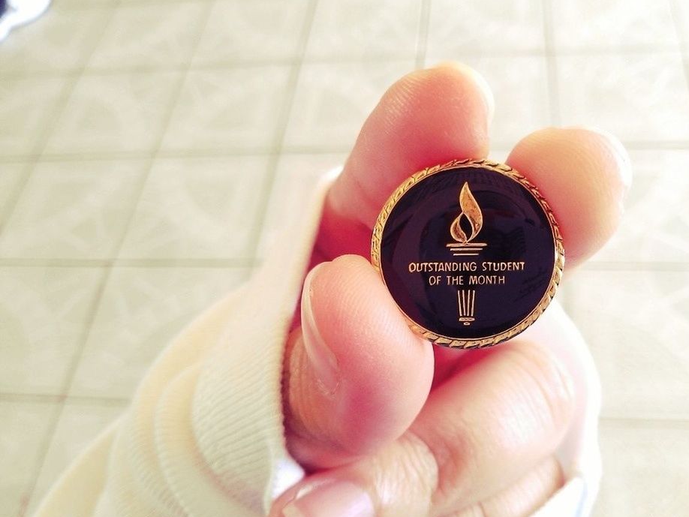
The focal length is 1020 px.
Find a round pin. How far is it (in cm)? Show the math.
Location: (468, 253)
Opposite edges: (397, 187), (537, 316)
Size in the image = √((537 − 397)² + (316 − 187)²) = 190 px
Physical size ≈ 2.2 cm
Depth = focal length × physical size / size in the image = 1020 × 2.2 / 190 = 11.8 cm
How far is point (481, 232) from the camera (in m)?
0.117
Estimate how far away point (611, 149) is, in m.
0.116
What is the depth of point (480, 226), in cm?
11.8
